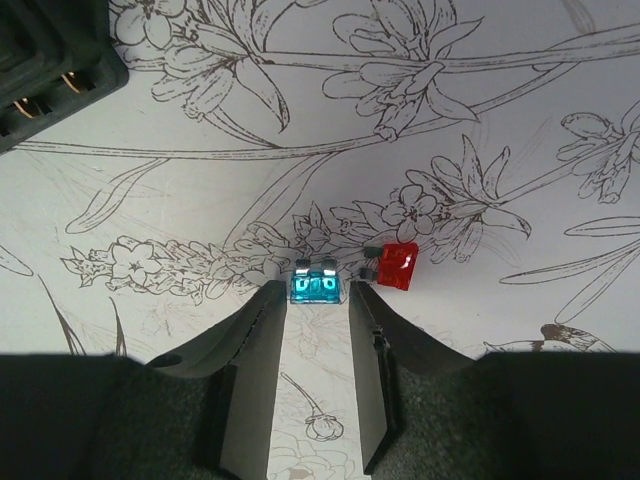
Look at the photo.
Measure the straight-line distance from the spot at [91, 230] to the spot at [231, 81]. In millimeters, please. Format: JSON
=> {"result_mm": 72}
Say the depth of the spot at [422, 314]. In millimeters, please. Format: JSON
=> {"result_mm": 162}
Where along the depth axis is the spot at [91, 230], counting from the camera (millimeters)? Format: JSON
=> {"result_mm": 136}
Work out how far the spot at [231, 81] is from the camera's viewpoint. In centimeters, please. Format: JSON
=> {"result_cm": 11.5}
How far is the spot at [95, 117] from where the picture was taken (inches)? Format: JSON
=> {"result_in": 4.6}
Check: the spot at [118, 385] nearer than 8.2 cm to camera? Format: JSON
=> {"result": true}
